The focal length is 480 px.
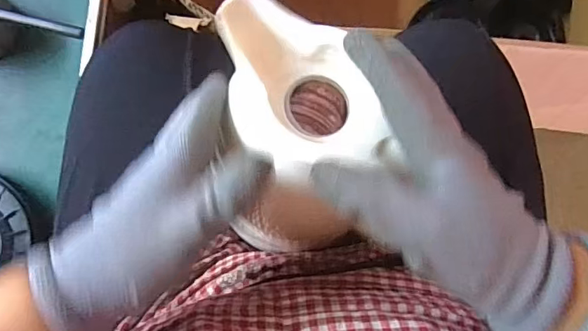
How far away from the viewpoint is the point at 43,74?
1.591 ft

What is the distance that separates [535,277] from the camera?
0.209m

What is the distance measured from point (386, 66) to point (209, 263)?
0.230 metres

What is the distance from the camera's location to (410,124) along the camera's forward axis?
236mm

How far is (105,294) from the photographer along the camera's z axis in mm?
223

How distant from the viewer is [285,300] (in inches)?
11.83

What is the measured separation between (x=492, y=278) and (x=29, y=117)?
17.64 inches

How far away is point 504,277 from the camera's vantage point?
20.8 centimetres

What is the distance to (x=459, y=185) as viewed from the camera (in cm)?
21.9

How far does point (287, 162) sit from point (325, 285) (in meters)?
0.096

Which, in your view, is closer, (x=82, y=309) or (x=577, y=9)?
(x=82, y=309)

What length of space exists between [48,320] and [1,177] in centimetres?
29.6

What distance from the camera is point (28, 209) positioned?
0.449 m

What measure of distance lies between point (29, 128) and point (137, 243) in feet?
1.043

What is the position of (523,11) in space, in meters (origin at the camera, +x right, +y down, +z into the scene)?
(0.418, -0.278, 0.830)

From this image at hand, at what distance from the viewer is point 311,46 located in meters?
0.292

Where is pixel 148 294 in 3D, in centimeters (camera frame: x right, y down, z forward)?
(-6.5, 5.8, 22.1)

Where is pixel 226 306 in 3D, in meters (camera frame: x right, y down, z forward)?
(-0.040, 0.086, 0.296)

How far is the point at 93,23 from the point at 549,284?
1.497 ft
